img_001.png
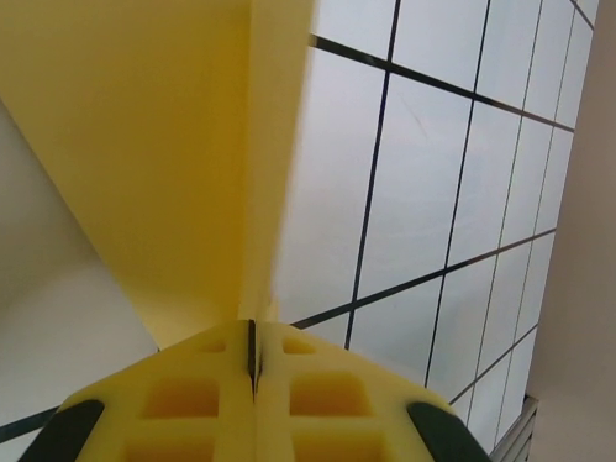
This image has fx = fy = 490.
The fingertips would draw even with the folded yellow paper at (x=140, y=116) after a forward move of 1.5 inches.
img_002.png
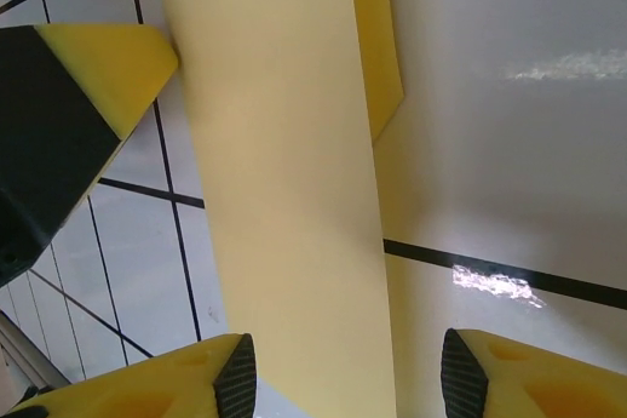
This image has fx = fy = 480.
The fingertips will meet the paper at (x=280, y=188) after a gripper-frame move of 0.8 inches left, 0.2 inches up and 2.5 inches forward.
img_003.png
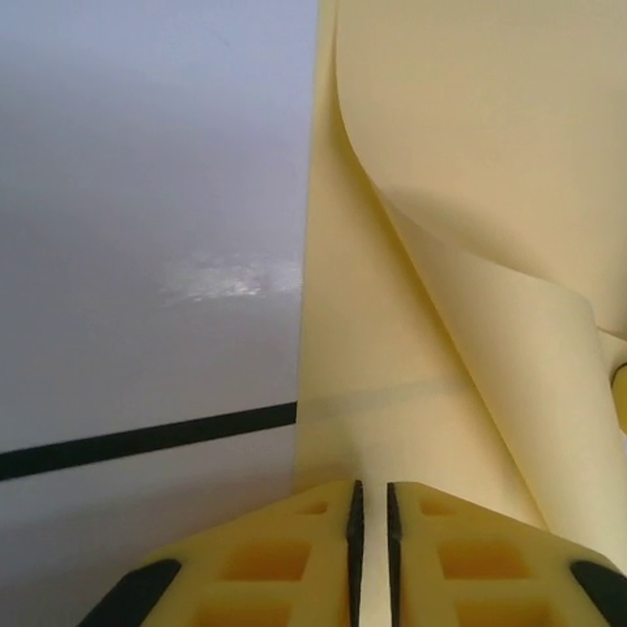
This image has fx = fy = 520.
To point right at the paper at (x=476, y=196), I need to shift 0.8 inches right and 1.8 inches up.
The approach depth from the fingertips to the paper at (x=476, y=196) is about 1.5 inches.
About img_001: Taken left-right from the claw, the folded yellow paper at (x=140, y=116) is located 1.1 inches left.
